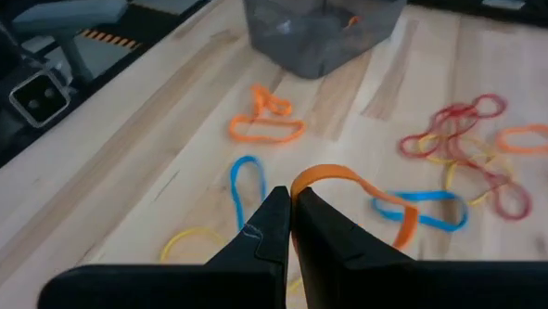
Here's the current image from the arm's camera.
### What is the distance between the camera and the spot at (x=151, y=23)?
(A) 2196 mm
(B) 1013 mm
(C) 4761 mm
A

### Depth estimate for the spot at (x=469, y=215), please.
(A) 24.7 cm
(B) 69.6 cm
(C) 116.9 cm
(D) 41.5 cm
A

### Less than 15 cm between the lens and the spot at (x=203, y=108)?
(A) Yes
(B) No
B

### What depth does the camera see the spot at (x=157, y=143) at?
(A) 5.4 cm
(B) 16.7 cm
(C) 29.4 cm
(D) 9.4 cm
C

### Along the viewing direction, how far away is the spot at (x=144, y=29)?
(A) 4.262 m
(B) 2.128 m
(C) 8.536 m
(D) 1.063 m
B

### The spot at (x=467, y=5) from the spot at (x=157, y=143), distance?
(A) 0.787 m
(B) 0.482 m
B

